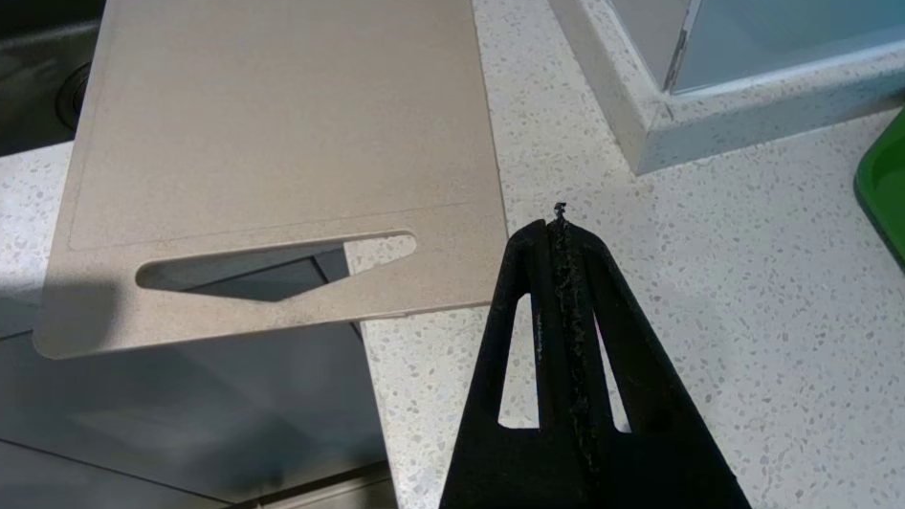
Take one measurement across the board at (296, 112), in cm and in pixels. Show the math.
True size: about 25.5 cm
Endpoints: (75, 140), (484, 89)
Size in pixels = sqrt((484 - 75)^2 + (140 - 89)^2) = 412 px
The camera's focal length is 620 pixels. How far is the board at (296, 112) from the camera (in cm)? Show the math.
Distance = focal length * true size / size in pixels = 620 * 25.5 / 412 = 38.4 cm
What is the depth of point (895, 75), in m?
0.342
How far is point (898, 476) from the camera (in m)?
0.281
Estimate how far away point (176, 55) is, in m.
0.406
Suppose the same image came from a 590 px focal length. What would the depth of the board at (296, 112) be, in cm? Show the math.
Distance = focal length * true size / size in pixels = 590 * 25.5 / 412 = 36.5 cm
